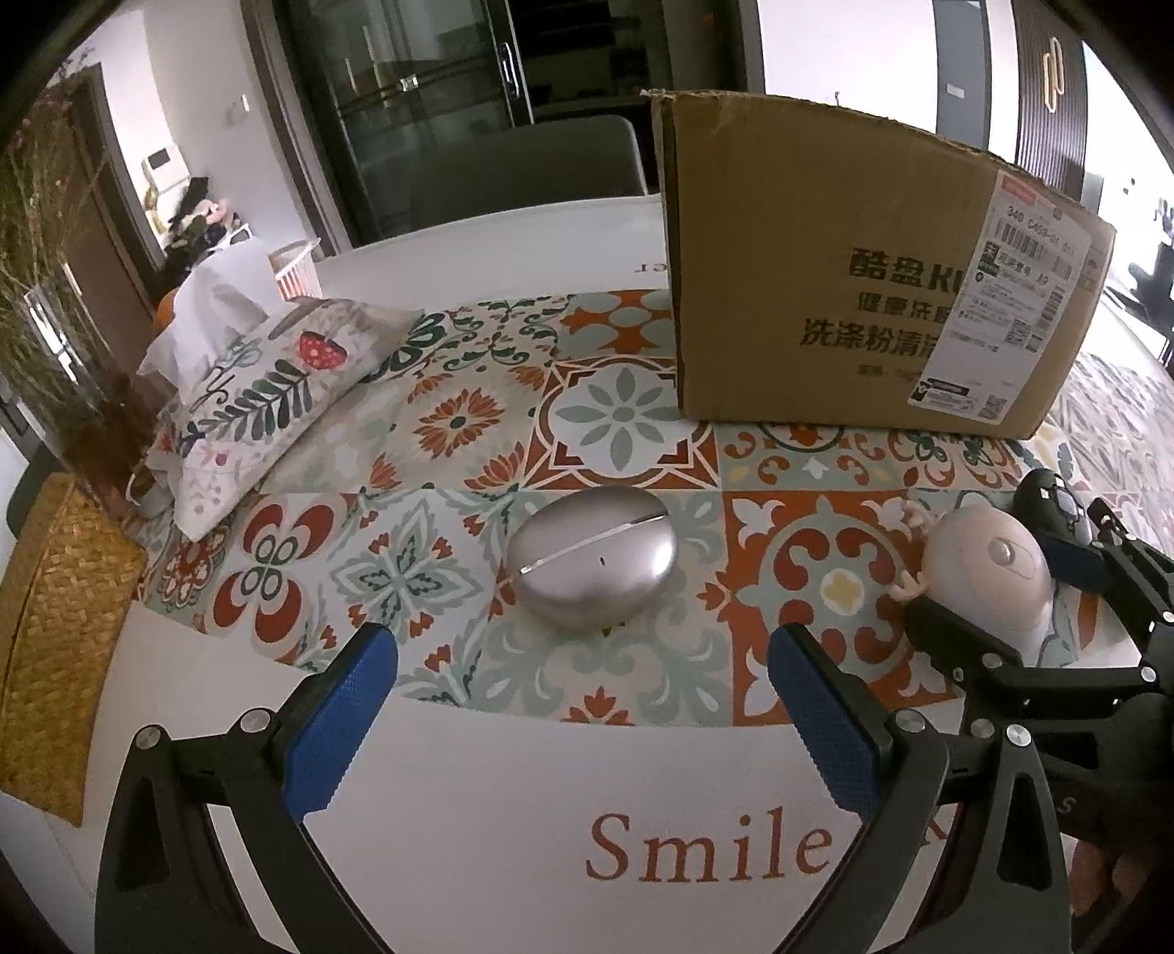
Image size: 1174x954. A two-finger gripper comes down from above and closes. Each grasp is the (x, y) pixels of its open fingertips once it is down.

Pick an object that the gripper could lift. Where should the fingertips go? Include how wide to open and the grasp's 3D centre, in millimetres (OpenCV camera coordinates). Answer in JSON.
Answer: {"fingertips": [[486, 594], [693, 519]], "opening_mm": 87, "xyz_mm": [4, 22, 174]}

